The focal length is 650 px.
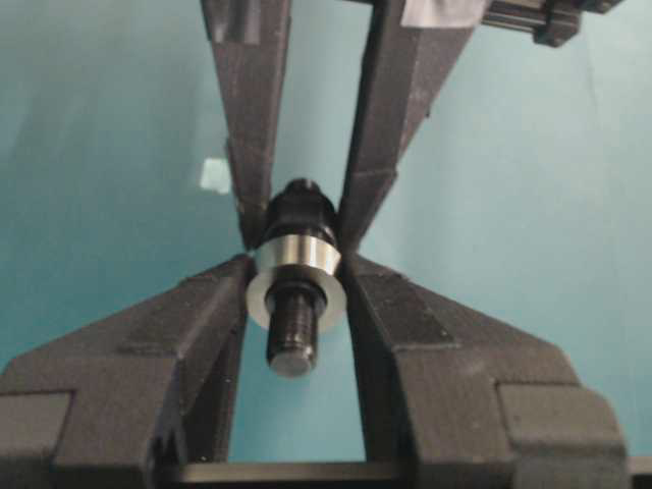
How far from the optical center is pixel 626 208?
0.267m

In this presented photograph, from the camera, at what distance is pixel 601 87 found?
0.298m

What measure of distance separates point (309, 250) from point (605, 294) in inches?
5.60

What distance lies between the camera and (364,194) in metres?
0.154

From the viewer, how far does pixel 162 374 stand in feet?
0.253

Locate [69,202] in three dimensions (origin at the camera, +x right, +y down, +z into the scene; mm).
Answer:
(-78, -12, 205)

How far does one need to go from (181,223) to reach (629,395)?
0.164 metres

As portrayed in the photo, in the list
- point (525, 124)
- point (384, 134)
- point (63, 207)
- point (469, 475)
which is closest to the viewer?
point (469, 475)

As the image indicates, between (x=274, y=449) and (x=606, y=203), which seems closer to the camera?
(x=274, y=449)

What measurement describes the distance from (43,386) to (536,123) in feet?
0.804

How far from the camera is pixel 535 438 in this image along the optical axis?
6.6cm

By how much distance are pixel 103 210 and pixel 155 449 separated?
0.150 meters

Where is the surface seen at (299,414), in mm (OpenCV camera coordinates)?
(-5, 51, 190)

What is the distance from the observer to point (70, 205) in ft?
0.673

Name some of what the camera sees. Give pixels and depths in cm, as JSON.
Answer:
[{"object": "washer", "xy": [295, 255], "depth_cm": 15.3}]

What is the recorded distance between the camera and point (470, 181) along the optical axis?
9.88 inches

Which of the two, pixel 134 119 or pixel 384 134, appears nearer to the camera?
pixel 384 134

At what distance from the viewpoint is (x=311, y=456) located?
0.185 meters
